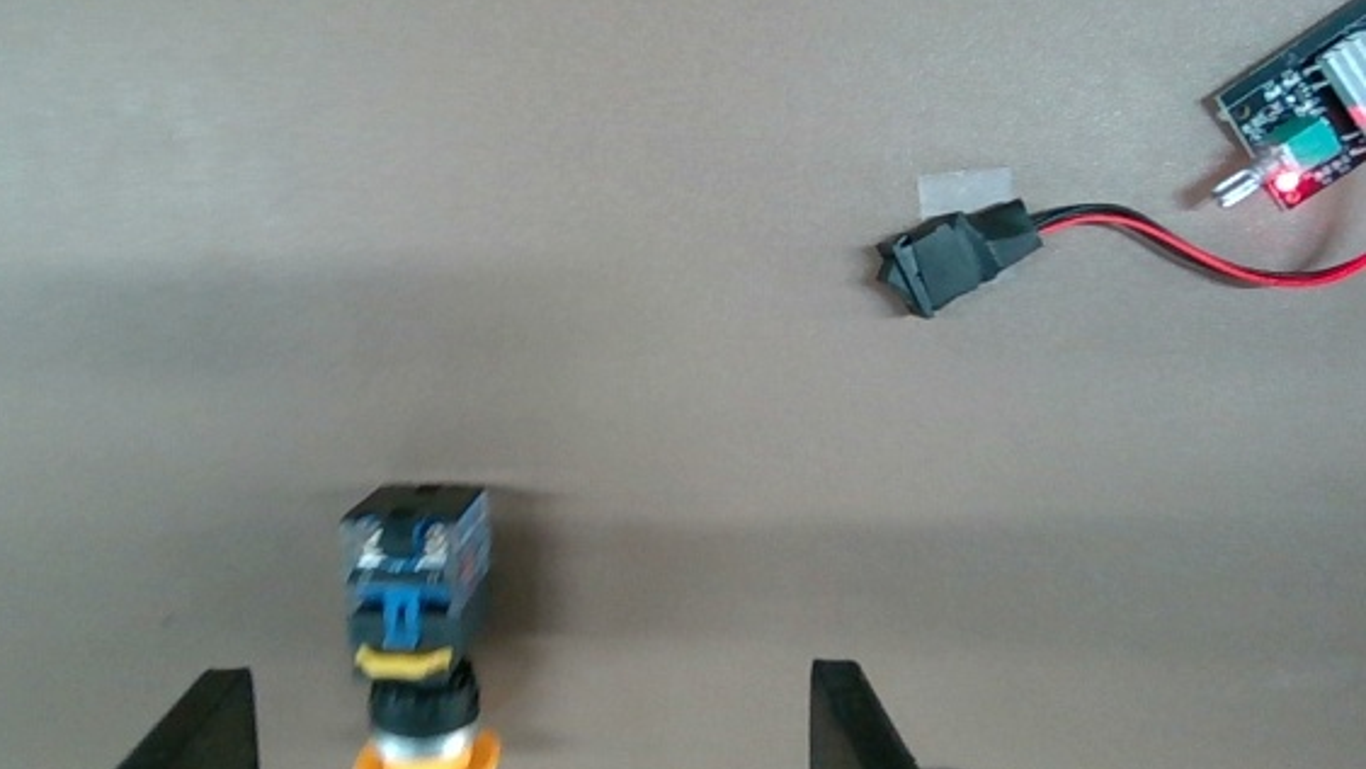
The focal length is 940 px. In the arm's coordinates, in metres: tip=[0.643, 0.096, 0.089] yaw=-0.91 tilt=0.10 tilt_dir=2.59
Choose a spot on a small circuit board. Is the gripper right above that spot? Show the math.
Small circuit board: pixel (1299, 107)
Going straight down, the gripper lands at: (594, 509)
Offset right in the picture ≈ 0.177 m
Offset up in the picture ≈ 0.104 m
Picture right, in the arm's axes = (cos(yaw), sin(yaw)) = (cos(-0.91), sin(-0.91)) = (0.614, -0.790)
Picture up, in the arm's axes = (-sin(yaw), cos(yaw)) = (0.790, 0.614)
Move = offset right * picture right + offset up * picture up = 0.177 * (0.614, -0.790) + 0.104 * (0.790, 0.614) = (0.191, -0.076) m
New position = tip + move = (0.643, 0.096) + (0.191, -0.076) = (0.834, 0.020) m
Length of the move = sqrt(0.191^2 + (-0.076)^2) = 0.206 m
Lined up (within 0.02 m)? 0.206 >= 0.02, so no
